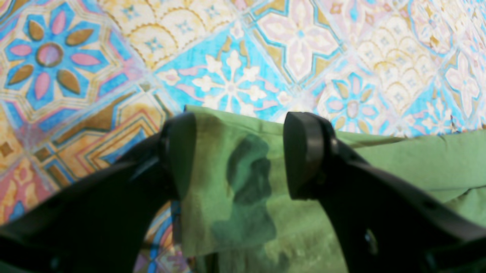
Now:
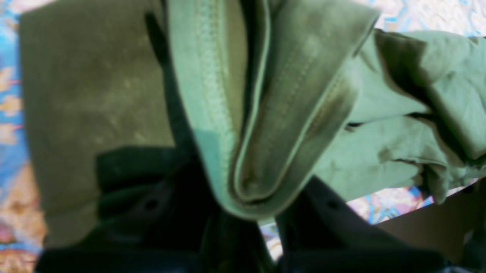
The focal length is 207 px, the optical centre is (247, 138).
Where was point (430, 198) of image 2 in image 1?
out of view
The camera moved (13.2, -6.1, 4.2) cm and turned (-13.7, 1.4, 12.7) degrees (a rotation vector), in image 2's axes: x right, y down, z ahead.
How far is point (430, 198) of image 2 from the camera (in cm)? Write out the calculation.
In image 1: out of view, so can't triangulate
Estimated depth ≈ 22.4 cm
